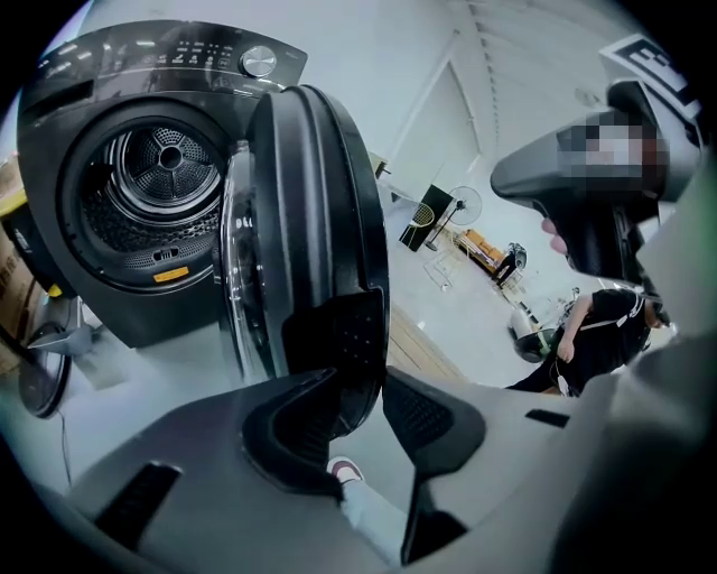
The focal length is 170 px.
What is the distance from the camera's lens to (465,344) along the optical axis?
1.57m

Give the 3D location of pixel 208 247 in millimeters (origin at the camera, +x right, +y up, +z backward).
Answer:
(-431, 113, -383)

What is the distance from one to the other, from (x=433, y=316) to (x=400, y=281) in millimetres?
519

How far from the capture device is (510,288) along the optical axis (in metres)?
4.08

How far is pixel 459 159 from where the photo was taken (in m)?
2.78

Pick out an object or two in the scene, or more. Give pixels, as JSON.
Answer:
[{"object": "door", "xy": [319, 225]}, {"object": "bare drum", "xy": [158, 181]}]

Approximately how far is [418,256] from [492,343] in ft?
5.62

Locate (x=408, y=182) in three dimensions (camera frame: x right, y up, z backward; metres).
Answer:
(0.722, 1.552, -2.223)

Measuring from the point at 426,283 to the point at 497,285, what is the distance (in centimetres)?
316.5

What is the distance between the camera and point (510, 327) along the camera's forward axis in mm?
2524

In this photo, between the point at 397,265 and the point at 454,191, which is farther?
the point at 454,191

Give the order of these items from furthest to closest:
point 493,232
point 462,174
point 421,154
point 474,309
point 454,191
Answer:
point 493,232, point 462,174, point 454,191, point 474,309, point 421,154

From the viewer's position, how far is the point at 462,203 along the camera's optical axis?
2796mm

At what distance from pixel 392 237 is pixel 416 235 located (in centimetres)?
107.9

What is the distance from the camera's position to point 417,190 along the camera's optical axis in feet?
8.33

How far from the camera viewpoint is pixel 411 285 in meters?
1.95

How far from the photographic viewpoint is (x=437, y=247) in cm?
345.3

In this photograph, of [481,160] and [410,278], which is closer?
[410,278]
